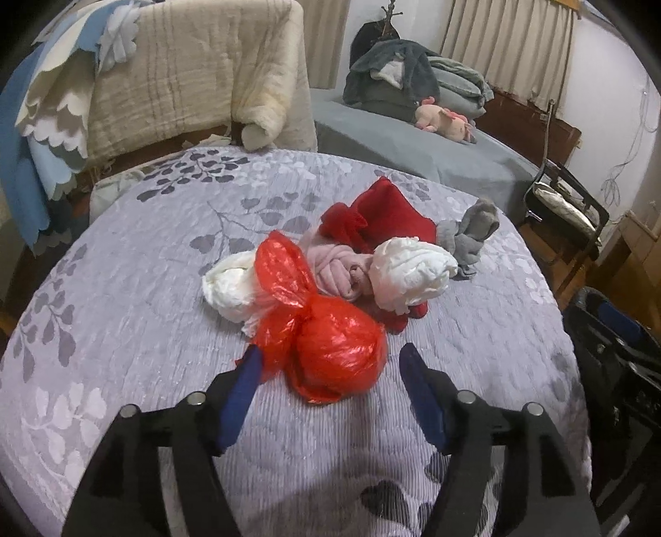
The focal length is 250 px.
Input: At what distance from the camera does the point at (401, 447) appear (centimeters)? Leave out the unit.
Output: 12
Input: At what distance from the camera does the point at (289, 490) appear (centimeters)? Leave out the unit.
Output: 9
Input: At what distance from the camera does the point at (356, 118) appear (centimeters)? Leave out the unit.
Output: 85
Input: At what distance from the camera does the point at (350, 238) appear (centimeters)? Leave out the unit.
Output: 18
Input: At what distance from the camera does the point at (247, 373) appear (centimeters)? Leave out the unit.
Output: 9
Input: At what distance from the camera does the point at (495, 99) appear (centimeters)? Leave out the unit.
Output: 155
